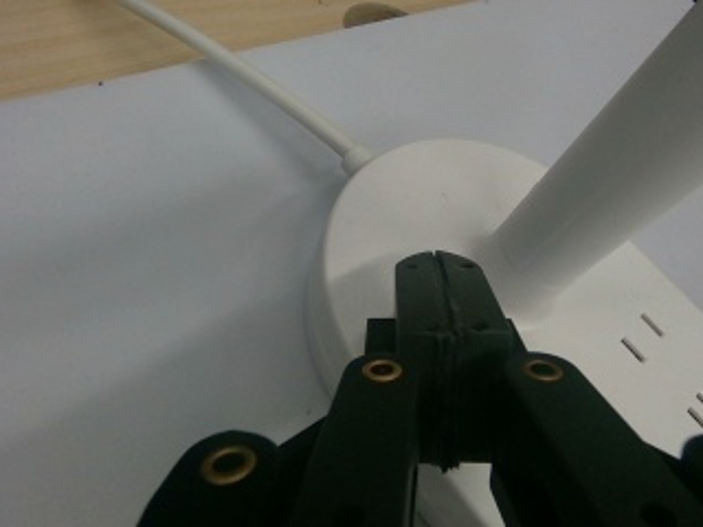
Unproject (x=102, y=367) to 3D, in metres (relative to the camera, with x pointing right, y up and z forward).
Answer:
(-0.061, -0.026, 0.123)

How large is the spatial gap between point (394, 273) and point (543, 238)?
3.4cm

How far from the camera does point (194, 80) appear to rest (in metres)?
0.17

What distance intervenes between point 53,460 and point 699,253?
0.792 feet

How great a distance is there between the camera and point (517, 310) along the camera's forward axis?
0.11 meters

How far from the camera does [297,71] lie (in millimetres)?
191

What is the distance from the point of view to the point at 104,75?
0.19 meters

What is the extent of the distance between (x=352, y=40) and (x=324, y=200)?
9.0 cm

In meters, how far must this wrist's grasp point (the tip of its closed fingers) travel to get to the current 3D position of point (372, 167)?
0.04

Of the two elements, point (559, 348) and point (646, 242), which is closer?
point (559, 348)

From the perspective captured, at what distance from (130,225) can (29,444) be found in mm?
61

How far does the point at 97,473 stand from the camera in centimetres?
11.2

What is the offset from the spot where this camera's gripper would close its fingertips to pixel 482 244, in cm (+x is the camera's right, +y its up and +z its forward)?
(1.6, 1.3, 1.2)

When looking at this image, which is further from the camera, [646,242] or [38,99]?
[646,242]

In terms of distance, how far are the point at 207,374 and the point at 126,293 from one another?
0.03m

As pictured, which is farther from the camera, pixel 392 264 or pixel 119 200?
pixel 119 200

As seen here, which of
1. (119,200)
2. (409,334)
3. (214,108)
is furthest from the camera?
(214,108)

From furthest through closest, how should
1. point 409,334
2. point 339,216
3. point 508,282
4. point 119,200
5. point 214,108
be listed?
point 214,108, point 119,200, point 339,216, point 508,282, point 409,334

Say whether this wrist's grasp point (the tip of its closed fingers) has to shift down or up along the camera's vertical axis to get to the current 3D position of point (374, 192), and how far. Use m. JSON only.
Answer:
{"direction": "up", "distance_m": 0.027}

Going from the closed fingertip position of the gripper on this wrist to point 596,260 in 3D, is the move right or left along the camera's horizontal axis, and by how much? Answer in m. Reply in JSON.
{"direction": "right", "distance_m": 0.036}

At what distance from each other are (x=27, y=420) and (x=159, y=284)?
0.04 meters

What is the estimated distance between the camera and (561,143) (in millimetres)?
210

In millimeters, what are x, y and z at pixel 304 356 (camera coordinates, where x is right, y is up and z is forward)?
(-13, -26, 135)

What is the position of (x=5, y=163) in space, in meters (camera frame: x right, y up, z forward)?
(-0.098, 0.029, 0.143)

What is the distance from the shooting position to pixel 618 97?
0.08m

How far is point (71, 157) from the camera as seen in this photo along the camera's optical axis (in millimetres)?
149

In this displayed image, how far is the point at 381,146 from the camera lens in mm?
182
